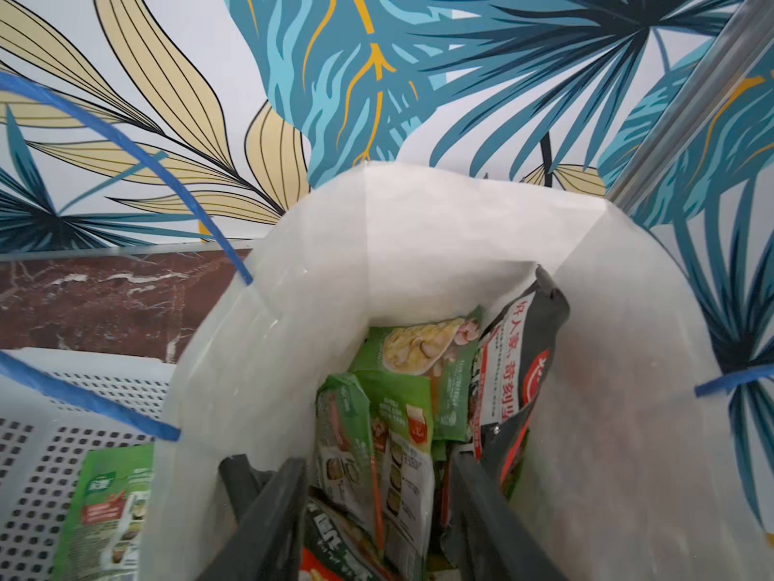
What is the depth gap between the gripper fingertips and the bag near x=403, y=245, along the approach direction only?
7.8 inches
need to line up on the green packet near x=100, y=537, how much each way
left: 10.6 inches and down: 10.0 inches
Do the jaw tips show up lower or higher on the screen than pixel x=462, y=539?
higher
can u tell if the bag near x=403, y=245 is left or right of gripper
right
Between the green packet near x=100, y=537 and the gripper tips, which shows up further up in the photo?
the gripper tips
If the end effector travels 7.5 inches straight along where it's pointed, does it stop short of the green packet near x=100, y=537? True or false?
false
